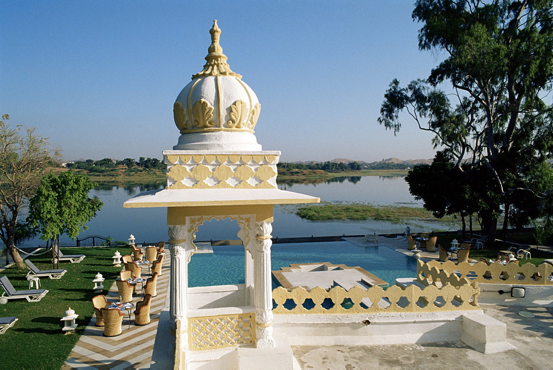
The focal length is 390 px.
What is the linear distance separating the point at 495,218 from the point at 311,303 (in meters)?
13.2

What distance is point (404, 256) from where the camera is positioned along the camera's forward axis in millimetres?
18516

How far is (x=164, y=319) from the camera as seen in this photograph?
6348mm

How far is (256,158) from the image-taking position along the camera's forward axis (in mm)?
5836

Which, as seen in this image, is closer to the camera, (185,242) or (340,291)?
(185,242)

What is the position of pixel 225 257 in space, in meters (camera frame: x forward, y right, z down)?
(18.33, -2.37, 3.39)

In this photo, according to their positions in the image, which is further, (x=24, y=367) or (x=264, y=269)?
(x=24, y=367)

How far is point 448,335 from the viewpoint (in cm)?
714

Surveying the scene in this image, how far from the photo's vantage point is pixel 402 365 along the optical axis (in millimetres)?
6121

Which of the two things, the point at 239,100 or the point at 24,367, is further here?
the point at 24,367

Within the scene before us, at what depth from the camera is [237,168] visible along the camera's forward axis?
18.9ft

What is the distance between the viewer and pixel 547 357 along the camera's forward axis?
6.44 m

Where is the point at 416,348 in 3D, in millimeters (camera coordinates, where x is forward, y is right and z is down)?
(6777, 2427, 2825)

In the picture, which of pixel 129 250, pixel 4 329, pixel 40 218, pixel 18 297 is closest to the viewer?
pixel 4 329

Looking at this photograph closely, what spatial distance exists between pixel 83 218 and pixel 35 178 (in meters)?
3.10

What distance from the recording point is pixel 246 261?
7.23m

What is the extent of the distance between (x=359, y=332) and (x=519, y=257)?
13.1 meters

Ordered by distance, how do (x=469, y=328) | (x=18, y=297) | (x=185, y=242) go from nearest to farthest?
(x=185, y=242), (x=469, y=328), (x=18, y=297)

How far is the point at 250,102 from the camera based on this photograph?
6367 millimetres

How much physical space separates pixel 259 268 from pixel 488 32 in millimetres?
19107

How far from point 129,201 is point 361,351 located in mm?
4483

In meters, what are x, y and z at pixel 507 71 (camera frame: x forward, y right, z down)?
(18.59, 10.97, -5.41)

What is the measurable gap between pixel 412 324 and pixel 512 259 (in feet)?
34.3
